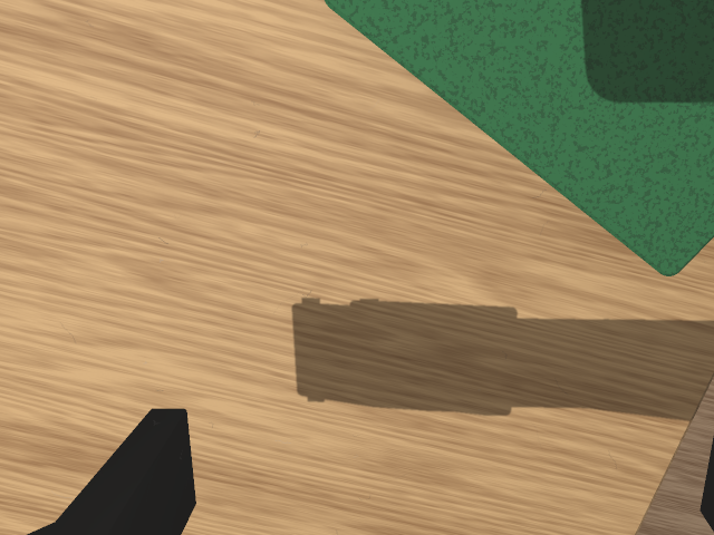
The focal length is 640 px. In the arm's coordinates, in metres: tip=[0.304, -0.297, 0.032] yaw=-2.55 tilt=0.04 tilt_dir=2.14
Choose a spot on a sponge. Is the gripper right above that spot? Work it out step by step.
Sponge: pixel (637, 96)
Going straight down, the gripper lands at: (438, 335)
Gap right in the image ≈ 0.041 m
Gap up in the image ≈ 0.072 m
Image right, in the arm's axes = (cos(yaw), sin(yaw)) = (cos(-2.55), sin(-2.55)) = (-0.830, -0.558)
Image up, in the arm's axes = (-sin(yaw), cos(yaw)) = (0.558, -0.830)
Move = gap right × image right + gap up × image up = 0.041 × (-0.830, -0.558) + 0.072 × (0.558, -0.830) = (0.006, -0.083) m
Target = tip + move = (0.304, -0.297) + (0.006, -0.083) = (0.310, -0.380) m
Length of the move = √(0.006² + (-0.083)²) = 0.083 m
Lined up (within 0.02 m)? 0.083 ≥ 0.02, so no
